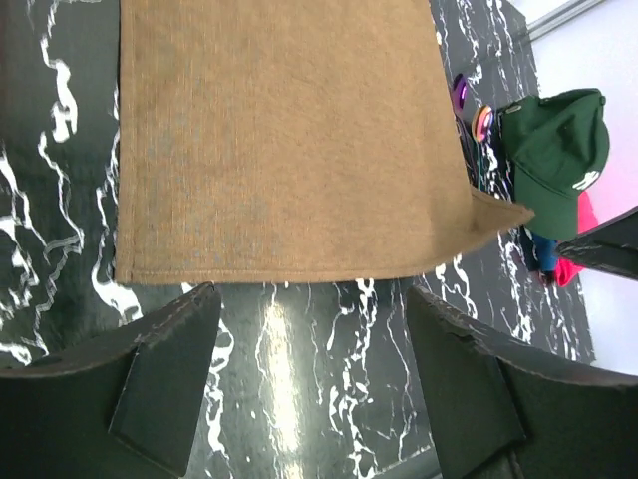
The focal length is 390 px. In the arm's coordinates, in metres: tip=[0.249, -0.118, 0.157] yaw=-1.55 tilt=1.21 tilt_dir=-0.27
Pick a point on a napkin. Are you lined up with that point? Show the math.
Napkin: at (279, 140)
Where the gripper would land, going straight down: (181, 312)
Offset right in the picture ≈ 0.071 m
Offset up in the picture ≈ 0.154 m
Picture right, in the arm's axes = (cos(yaw), sin(yaw)) = (cos(-1.55), sin(-1.55)) = (0.021, -1.000)
Picture up, in the arm's axes = (-sin(yaw), cos(yaw)) = (1.000, 0.021)
Move = offset right · picture right + offset up · picture up = 0.071 · (0.021, -1.000) + 0.154 · (1.000, 0.021) = (0.155, -0.068) m
Target = tip + move = (0.249, -0.118) + (0.155, -0.068) = (0.404, -0.186) m
Length of the move = √(0.155² + (-0.068)²) = 0.169 m
Lined up (within 0.02 m)? 0.169 ≥ 0.02, so no
